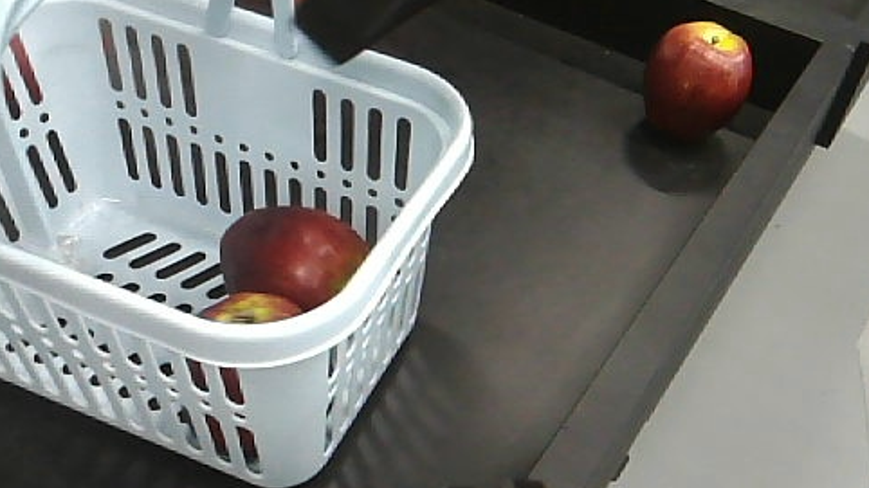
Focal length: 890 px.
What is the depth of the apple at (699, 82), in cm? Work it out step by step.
Physical size ≈ 7.4 cm
Edges: (651, 55), (740, 106)
Apparent size = √((740 - 651)² + (106 - 55)²) = 103 px
Depth = focal length · physical size / apparent size = 890 · 7.4 / 103 = 63.9 cm
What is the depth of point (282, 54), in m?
0.454
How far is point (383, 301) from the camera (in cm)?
42.6
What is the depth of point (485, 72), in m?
0.722
